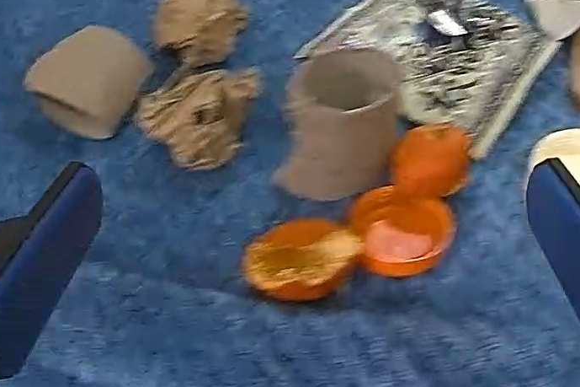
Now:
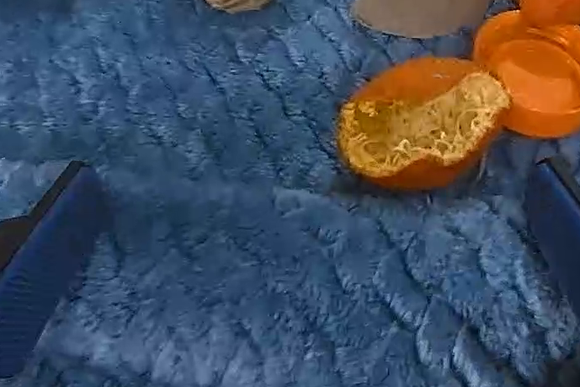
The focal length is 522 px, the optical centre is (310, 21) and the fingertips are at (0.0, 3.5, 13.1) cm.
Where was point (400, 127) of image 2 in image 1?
[283, 261]
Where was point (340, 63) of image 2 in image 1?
[262, 213]
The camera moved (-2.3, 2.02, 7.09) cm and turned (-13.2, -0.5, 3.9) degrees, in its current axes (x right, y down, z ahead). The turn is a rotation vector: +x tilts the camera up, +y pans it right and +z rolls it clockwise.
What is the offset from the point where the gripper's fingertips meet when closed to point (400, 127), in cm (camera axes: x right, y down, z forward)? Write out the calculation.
In image 1: (283, 261)
Lens distortion: large, but it has little effect on this depth
Corrected for the turn = (283, 261) rotated by (13.2, 0.5, -3.9) degrees = (301, 128)
Parallax in x = 301 - 400 = -99 px
Pixels from centre = 301 - 310 = -9 px
Depth = (focal length * move right - pixels from centre * move ahead) / parallax = (522 * (-2.3) - (-9) * 7.09) / (-99) = (-1200.6 - (-63.81)) / (-99) = -1136.79 / (-99) = 11.5 cm
Right of the camera = (x - centre x) * depth / focal length = (400 - 310) * 11.5 / 522 = 2.0 cm
Down from the camera = (y - centre y) * depth / focal length = (127 - 21) * 11.5 / 522 = 2.3 cm
From the fingertips = (right, down, depth) - fingertips = (2.0, 2.3, 11.5) - (0.0, 3.5, 13.1) = (2.0, -1.2, -1.6) cm
Between the fingers? maybe
